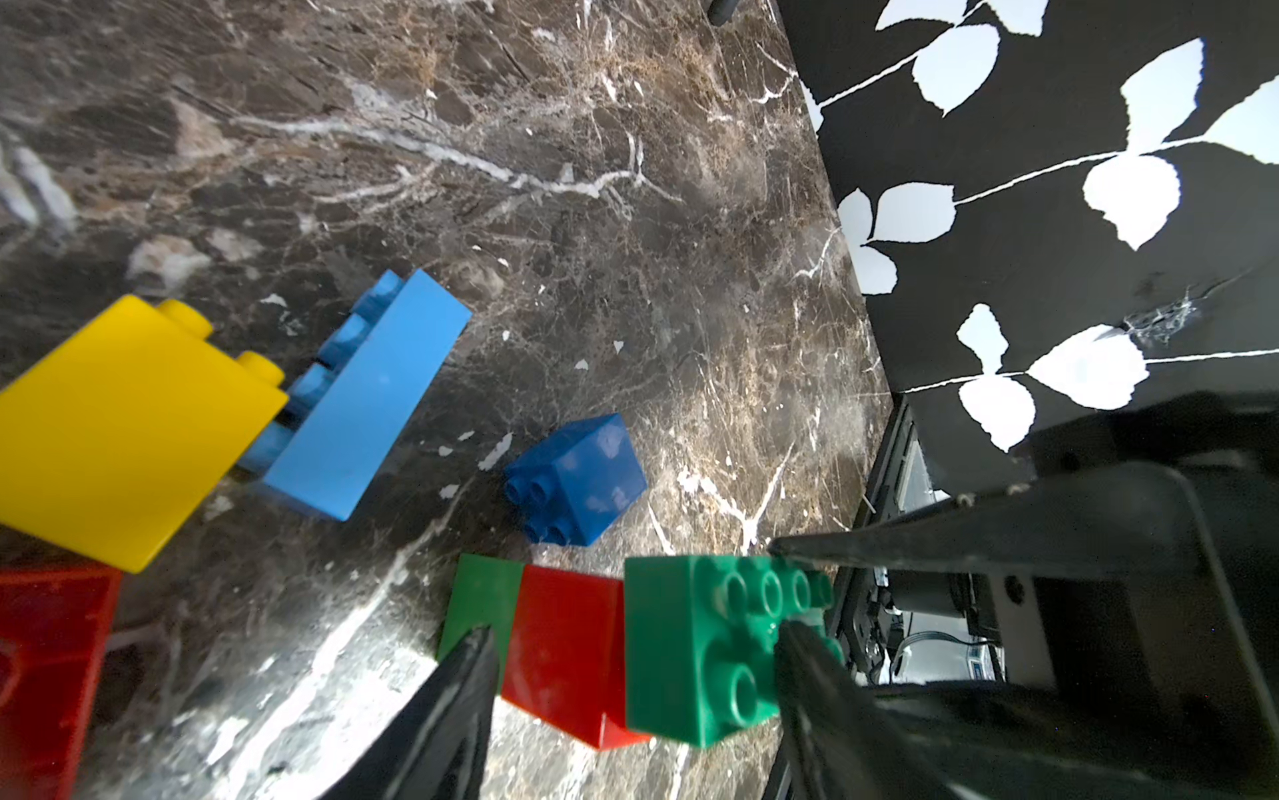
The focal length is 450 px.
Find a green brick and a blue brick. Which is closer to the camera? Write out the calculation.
Green brick: pixel (708, 607), depth ≈ 9.1 cm
Blue brick: pixel (575, 481), depth ≈ 15.7 cm
Compare the depths: 9.1 < 15.7
Closer to the camera: green brick
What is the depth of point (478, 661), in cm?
8.6
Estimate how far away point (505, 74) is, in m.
0.204
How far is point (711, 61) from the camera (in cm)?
36.5
